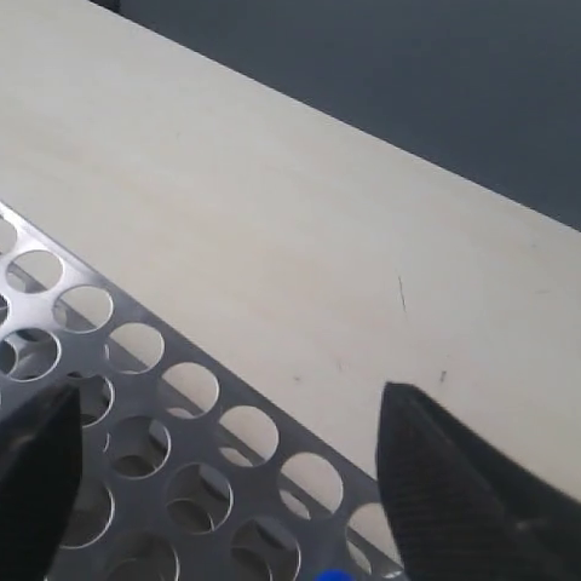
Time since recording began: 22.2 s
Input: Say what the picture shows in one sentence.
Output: The picture shows a close view of a perforated grey panel beside a pale surface, with two dark gripper fingers at the bottom.
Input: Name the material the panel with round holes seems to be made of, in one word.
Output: Metal
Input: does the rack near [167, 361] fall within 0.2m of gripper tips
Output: yes
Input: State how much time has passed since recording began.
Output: 22.2 s have passed since recording began.
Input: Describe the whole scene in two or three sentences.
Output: A grey panel full of round holes sits at the lower left, next to a pale, flat surface with a few dark marks on it. Two dark, blurry gripper fingers reach in from the bottom corners, and a small patch of blue shows at the bottom edge. A dark grey area fills the upper right.
